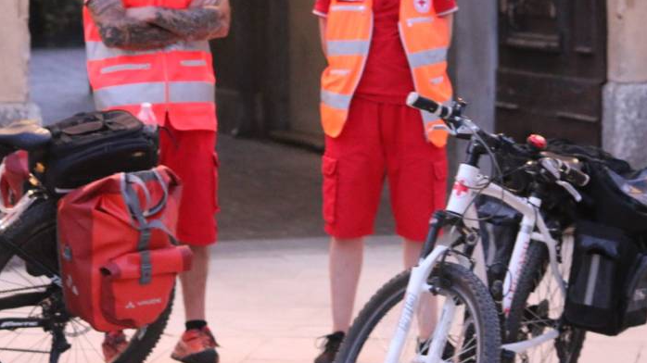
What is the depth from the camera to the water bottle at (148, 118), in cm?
1170.3
